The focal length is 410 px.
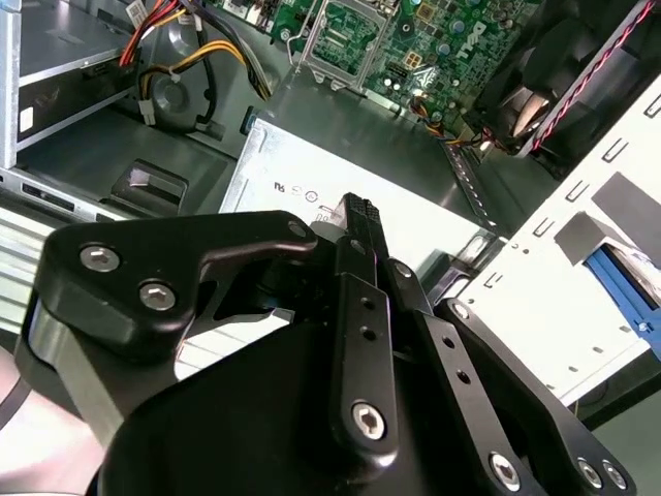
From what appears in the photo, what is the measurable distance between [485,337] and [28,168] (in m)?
0.243

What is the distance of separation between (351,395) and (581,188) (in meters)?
0.170

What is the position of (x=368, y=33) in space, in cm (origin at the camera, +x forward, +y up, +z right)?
(29.0, 15.2, 2.8)

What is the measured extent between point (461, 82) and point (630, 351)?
0.394 m

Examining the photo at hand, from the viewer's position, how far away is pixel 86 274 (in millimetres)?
67

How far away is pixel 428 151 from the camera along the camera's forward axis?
284 mm

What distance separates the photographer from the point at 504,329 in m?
0.470

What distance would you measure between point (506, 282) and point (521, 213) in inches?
1.50

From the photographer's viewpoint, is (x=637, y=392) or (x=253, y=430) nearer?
(x=253, y=430)

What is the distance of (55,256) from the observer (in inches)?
2.64

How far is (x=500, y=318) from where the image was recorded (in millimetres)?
462

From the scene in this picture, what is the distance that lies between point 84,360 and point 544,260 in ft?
1.430

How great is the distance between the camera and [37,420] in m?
0.360

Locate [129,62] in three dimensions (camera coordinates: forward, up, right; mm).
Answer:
(281, 127, -139)

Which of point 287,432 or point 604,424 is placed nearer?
point 287,432

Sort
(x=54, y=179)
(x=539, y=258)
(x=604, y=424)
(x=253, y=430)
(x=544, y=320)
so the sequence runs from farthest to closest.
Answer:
(x=604, y=424)
(x=544, y=320)
(x=539, y=258)
(x=54, y=179)
(x=253, y=430)

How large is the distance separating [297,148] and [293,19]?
146mm

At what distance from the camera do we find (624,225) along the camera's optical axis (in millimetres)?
310

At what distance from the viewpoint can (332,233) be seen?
13.5 cm

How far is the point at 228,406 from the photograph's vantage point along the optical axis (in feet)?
0.211

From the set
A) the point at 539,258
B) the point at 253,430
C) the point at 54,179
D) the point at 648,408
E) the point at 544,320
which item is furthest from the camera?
the point at 648,408

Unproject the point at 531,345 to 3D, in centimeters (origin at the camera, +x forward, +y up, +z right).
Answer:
(48.2, -11.9, 24.0)

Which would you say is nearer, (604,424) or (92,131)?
(92,131)
